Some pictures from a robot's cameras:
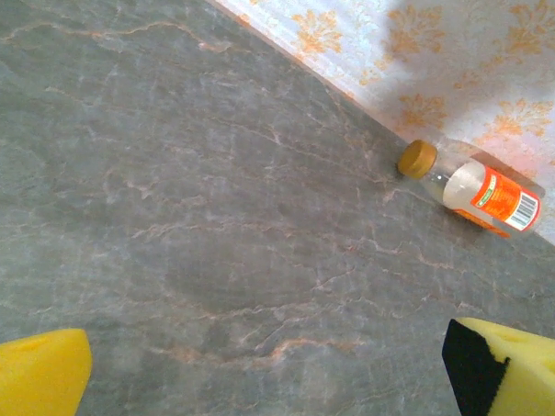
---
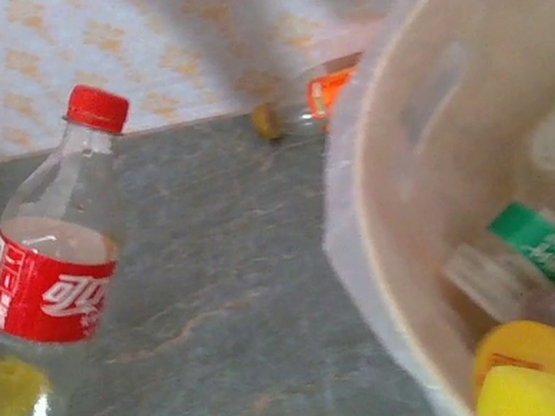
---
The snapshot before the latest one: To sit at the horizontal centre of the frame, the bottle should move left.
